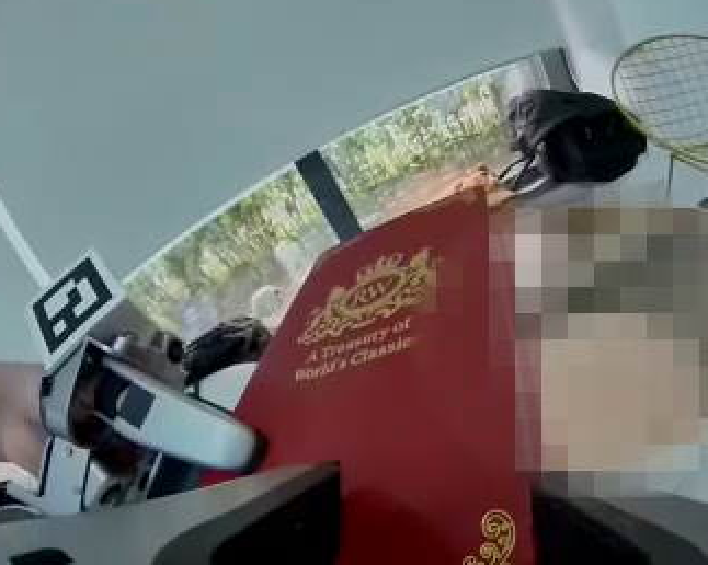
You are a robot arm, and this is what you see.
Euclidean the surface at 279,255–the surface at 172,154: 59.9 centimetres
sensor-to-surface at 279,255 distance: 132.9 centimetres
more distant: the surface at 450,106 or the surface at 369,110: the surface at 450,106
